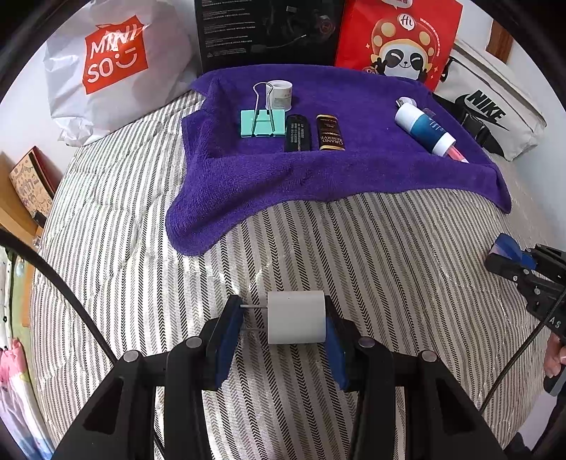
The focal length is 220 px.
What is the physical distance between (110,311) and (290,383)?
0.431 feet

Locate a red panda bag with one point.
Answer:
(399,38)

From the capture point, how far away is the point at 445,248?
14.5 centimetres

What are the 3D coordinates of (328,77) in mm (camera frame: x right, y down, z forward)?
(69, -236, 232)

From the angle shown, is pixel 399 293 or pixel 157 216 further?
pixel 157 216

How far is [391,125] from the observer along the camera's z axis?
0.695 feet

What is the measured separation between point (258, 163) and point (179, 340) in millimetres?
118

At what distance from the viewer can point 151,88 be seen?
0.616 feet

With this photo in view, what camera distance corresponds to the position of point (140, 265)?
0.436 feet

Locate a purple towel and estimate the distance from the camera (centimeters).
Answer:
(318, 176), 14.0 centimeters

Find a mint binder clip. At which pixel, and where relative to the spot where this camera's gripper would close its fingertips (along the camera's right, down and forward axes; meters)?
(263,122), offset (-0.015, -0.149, 0.047)

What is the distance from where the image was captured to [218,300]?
0.410 ft

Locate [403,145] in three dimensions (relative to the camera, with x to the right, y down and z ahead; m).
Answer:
(0.138, -0.112, 0.194)

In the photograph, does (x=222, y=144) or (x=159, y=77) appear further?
(x=159, y=77)

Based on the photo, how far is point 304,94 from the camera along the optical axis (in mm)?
232

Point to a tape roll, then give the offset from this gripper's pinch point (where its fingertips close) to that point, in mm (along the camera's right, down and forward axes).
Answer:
(281,94), offset (2, -193, 57)

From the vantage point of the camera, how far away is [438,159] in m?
0.140

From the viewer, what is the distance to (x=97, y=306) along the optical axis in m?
0.116

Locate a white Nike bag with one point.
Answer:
(491, 109)

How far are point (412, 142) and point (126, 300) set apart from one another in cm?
32.0

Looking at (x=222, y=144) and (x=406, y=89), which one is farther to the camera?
(x=406, y=89)

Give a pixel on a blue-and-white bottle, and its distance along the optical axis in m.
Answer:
(424, 128), 0.178 m

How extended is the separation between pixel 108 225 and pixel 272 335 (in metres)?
0.167
